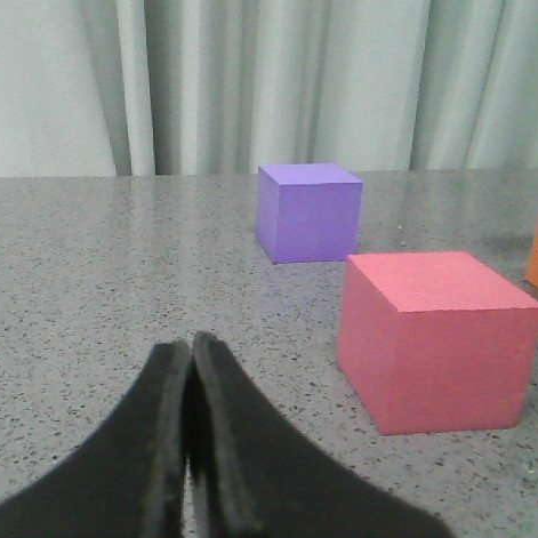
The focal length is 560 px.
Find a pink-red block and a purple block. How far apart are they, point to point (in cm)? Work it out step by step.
Pink-red block: pixel (433, 344), depth ~ 22.3 cm
Purple block: pixel (307, 210), depth ~ 39.6 cm
Difference in the image plane ~ 6.6 cm
Depth difference = 39.6 - 22.3 = 17.3 cm
Total distance = sqrt(difference in the image plane**2 + depth difference**2) = sqrt(6.6**2 + 17.3**2) = 18.5 cm
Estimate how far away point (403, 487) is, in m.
0.210
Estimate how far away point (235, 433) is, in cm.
7.9
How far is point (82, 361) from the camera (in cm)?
29.0
